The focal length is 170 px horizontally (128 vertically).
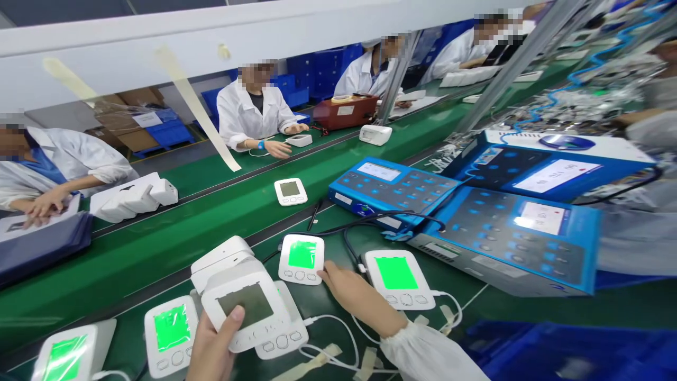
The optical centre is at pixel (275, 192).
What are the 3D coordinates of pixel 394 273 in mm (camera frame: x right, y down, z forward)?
(235, 214, 336)

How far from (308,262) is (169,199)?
21.90 inches

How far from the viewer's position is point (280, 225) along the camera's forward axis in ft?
1.635

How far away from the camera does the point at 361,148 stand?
2.730 ft

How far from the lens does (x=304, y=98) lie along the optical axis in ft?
11.168

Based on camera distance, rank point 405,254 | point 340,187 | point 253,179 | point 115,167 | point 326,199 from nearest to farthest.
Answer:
point 405,254 < point 340,187 < point 326,199 < point 253,179 < point 115,167

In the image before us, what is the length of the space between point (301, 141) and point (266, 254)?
2.306 ft

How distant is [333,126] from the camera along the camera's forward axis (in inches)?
38.24

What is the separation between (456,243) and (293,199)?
14.86 inches

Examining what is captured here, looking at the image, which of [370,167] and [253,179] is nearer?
[370,167]

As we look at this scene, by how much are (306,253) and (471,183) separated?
461 millimetres

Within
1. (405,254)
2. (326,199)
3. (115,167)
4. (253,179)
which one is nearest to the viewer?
(405,254)

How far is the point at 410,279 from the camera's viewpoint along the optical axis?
0.329m

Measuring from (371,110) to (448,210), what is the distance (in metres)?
0.820

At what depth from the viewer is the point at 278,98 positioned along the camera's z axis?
0.931 meters

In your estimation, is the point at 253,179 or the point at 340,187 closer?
the point at 340,187

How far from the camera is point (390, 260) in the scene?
13.64 inches

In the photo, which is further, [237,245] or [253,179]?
[253,179]

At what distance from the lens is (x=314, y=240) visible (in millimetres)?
397

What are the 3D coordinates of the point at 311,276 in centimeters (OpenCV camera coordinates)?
(7.5, 23.7, 36.1)

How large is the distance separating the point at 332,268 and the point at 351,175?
314mm

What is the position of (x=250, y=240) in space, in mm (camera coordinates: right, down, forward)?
(-72, 176, 473)

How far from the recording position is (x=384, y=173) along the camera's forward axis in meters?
0.456
